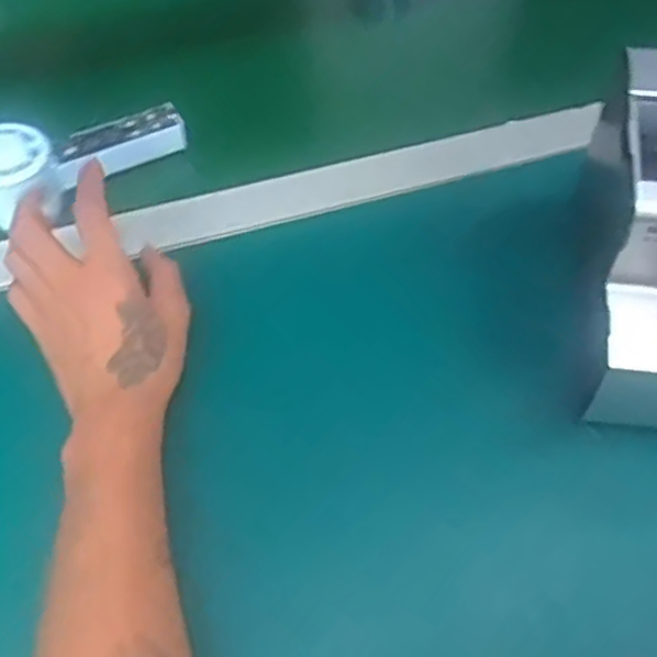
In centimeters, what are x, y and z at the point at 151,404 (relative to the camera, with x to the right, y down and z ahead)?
(-10.3, 4.4, 47.3)

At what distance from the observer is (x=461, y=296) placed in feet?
1.89

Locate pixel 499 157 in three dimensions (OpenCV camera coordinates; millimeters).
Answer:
(131, -131, 593)

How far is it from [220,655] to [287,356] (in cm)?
20.1

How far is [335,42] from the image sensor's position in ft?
3.90

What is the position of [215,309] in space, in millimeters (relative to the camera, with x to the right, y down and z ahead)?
(-81, -15, 578)

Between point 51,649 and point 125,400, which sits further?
point 125,400

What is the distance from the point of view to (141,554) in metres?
0.42

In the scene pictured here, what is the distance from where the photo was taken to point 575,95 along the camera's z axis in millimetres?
1022

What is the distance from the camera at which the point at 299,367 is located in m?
0.58

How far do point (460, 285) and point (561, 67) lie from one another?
564 mm

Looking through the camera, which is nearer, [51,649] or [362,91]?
[51,649]

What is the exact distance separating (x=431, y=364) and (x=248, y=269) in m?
0.15

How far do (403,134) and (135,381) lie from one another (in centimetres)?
94.8

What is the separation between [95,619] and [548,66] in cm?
89.1

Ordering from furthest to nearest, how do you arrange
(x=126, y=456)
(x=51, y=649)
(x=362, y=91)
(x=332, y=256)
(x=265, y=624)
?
(x=362, y=91) > (x=332, y=256) > (x=265, y=624) > (x=126, y=456) > (x=51, y=649)

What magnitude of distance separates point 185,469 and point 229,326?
10.4 centimetres

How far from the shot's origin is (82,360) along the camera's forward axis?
478mm

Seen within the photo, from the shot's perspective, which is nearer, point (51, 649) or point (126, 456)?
point (51, 649)

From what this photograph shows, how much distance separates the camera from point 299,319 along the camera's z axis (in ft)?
1.92

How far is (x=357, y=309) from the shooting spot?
0.58 m

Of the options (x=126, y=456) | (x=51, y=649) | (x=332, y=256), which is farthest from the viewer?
(x=332, y=256)

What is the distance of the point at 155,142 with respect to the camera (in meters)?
0.59
